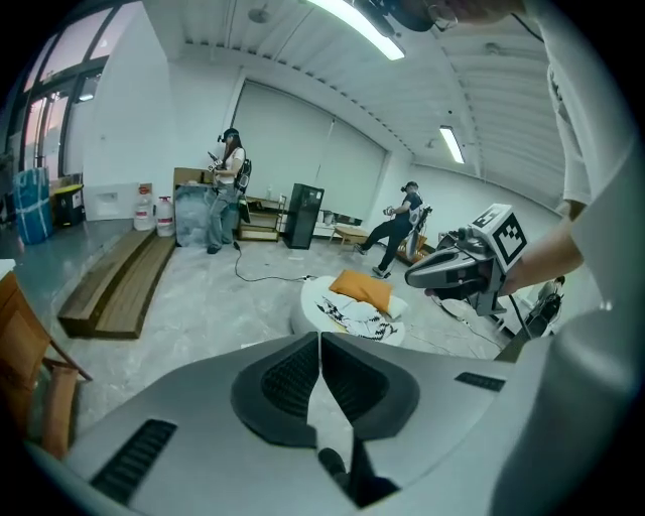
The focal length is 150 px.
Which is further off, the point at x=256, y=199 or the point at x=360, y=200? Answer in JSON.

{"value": "point at x=360, y=200"}

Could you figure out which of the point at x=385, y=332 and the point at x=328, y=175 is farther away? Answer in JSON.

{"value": "point at x=328, y=175"}

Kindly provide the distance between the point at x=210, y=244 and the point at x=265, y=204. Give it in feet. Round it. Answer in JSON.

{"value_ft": 4}

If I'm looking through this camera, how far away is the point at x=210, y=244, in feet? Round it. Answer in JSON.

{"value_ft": 6}

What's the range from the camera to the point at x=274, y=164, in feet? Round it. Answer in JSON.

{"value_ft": 8}

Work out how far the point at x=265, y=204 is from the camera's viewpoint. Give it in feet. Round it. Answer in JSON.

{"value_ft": 8}

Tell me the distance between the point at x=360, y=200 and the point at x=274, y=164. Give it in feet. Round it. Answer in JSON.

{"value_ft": 7}

